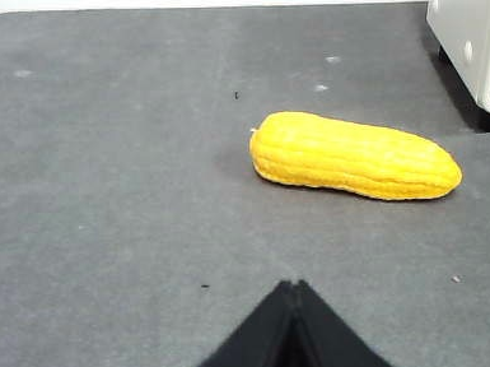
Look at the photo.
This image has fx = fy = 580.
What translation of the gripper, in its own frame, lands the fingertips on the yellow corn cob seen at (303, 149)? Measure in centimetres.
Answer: It's 0.6 cm to the right, 3.6 cm down and 24.0 cm forward in the gripper's frame.
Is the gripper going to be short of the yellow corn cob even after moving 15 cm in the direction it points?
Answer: yes
